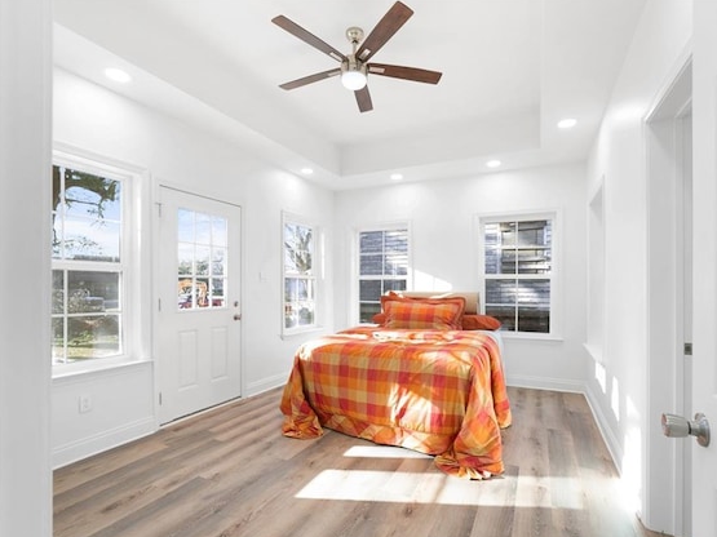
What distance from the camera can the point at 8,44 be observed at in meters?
0.43

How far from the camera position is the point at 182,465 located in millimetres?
2568

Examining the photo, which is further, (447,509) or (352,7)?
(352,7)

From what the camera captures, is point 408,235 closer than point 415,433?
No

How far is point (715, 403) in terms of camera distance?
77 centimetres

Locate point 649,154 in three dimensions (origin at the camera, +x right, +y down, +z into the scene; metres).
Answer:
(1.41, -0.55, 1.89)

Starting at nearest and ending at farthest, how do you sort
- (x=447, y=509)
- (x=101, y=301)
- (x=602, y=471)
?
1. (x=447, y=509)
2. (x=602, y=471)
3. (x=101, y=301)

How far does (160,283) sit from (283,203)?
6.06ft

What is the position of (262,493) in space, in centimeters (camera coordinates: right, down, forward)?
(-53, 126, 222)

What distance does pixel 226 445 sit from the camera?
2866mm

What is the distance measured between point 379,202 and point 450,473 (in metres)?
3.71

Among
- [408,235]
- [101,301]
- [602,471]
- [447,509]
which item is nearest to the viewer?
[447,509]

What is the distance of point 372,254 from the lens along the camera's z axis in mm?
5576

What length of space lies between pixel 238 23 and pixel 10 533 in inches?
120

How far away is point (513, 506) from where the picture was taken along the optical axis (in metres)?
2.05

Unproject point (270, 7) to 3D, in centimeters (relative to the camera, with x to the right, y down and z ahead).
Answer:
(-56, -168, 256)

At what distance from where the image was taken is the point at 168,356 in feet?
10.9

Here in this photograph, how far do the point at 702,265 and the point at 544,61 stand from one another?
2219mm

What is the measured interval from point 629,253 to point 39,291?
262 cm

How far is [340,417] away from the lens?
3065mm

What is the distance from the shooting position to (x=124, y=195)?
3.07m

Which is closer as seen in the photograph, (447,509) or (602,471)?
(447,509)

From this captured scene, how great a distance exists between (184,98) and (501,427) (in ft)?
11.6
